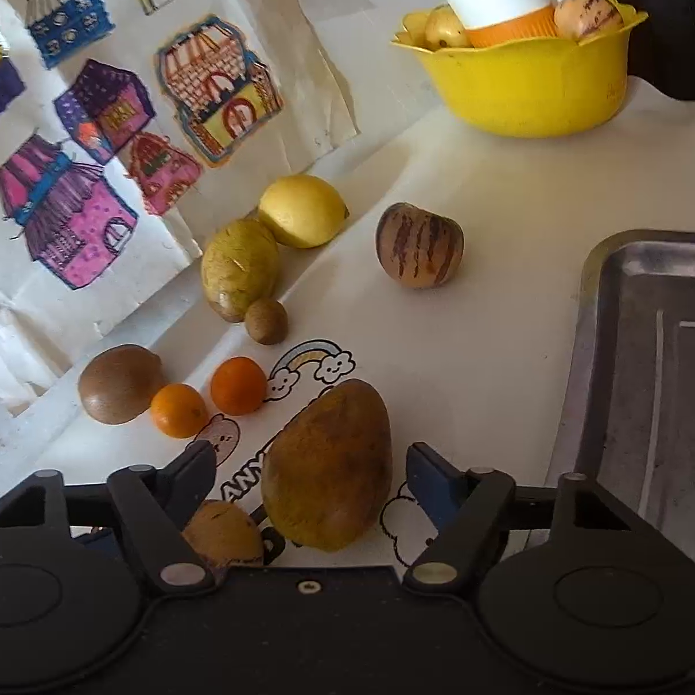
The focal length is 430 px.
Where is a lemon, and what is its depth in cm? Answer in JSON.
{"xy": [303, 209], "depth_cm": 27.8}
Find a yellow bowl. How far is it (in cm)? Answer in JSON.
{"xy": [535, 87], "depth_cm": 21.8}
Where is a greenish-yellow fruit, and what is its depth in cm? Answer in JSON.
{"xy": [328, 463], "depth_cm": 14.8}
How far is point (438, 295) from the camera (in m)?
0.233
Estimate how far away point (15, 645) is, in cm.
3.4
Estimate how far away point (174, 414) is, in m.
0.233
